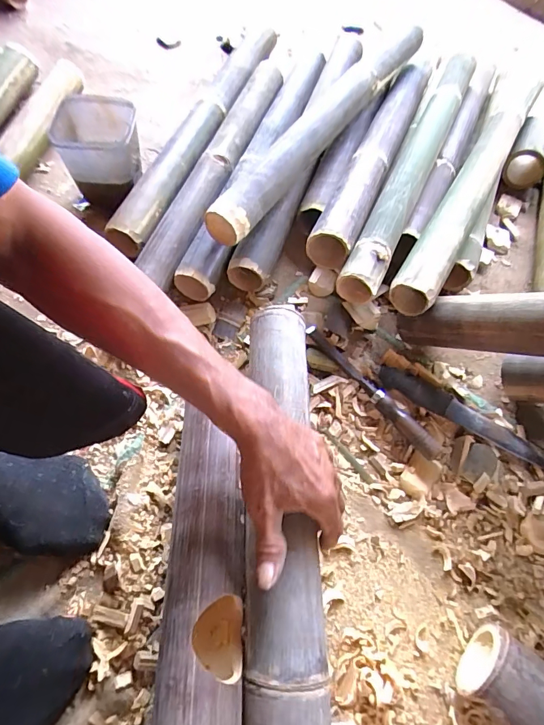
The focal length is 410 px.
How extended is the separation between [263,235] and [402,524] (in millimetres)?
441

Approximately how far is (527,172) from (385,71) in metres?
0.319

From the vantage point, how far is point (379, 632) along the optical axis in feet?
1.479

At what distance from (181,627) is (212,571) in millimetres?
48

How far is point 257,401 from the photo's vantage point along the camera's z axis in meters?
0.366

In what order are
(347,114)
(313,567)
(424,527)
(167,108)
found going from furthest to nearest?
(167,108) > (347,114) > (424,527) > (313,567)

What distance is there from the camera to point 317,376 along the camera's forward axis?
577 millimetres

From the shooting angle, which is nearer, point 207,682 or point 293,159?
point 207,682

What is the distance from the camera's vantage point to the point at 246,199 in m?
0.555

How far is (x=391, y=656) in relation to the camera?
0.441 metres

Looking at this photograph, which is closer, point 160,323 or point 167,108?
point 160,323

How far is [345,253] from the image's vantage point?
0.554 m

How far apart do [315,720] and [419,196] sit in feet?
2.115

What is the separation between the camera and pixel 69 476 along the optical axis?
1.571 feet

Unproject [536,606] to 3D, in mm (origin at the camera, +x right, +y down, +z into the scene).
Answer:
(301, 278, 469)

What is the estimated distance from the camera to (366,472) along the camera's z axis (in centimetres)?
52.6

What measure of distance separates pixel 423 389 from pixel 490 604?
25.7 cm

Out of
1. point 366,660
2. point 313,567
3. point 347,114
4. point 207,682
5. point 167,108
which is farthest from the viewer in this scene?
point 167,108

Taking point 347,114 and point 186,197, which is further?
point 347,114

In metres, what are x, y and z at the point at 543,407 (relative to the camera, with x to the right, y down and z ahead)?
(0.384, 0.064, 0.584)

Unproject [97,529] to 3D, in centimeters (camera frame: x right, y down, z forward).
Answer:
(-19.4, 18.7, 45.9)

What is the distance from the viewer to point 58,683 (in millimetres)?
400

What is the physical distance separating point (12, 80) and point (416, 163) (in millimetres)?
734
